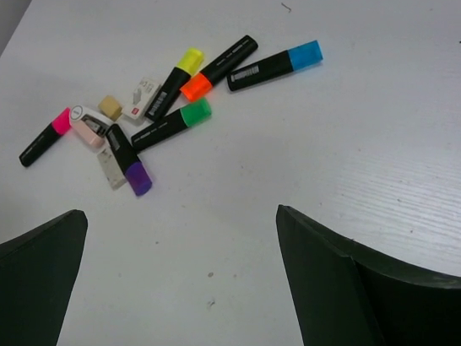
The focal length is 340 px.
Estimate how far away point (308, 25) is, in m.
0.382
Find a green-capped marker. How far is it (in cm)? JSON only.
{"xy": [187, 116], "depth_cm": 38.6}
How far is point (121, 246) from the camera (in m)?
0.381
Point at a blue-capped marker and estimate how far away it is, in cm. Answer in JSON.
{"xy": [295, 59], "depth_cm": 35.7}
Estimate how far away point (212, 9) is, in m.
0.448
